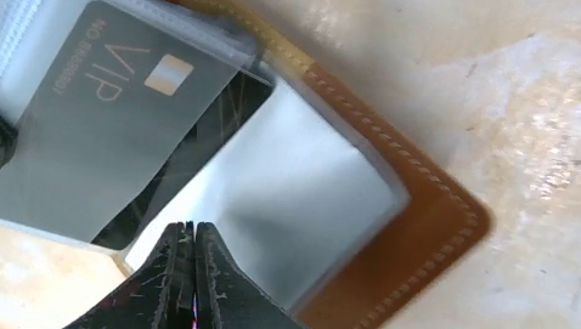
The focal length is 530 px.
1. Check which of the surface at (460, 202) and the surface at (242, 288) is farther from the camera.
The surface at (460, 202)
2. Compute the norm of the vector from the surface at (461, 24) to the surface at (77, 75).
0.100 m
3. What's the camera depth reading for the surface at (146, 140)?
0.139 m
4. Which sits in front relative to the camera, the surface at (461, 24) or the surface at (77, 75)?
The surface at (77, 75)
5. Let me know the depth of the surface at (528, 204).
0.155 m
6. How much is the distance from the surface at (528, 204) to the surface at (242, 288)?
0.095 m
